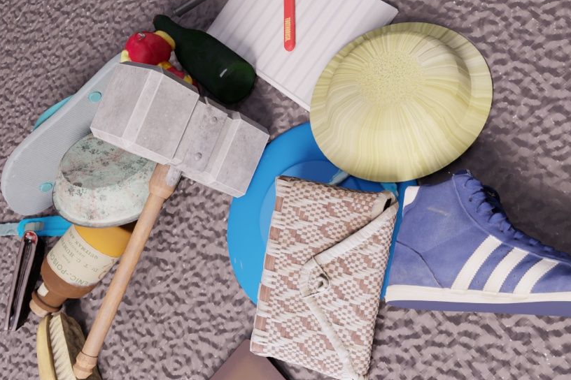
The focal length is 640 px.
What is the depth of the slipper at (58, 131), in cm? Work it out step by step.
Opposite edges: (115, 55), (33, 214)
True size across the view ≈ 22.7 cm
Apparent size = sqrt((115 - 33)^2 + (214 - 55)^2) = 179 px
Distance = focal length * true size / apparent size = 640 * 22.7 / 179 = 81.2 cm
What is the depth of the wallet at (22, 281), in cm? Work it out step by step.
Opposite edges: (33, 231), (9, 332)
True size across the view ≈ 12.8 cm
Apparent size = sqrt((33 - 9)^2 + (332 - 231)^2) = 104 px
Distance = focal length * true size / apparent size = 640 * 12.8 / 104 = 78.8 cm
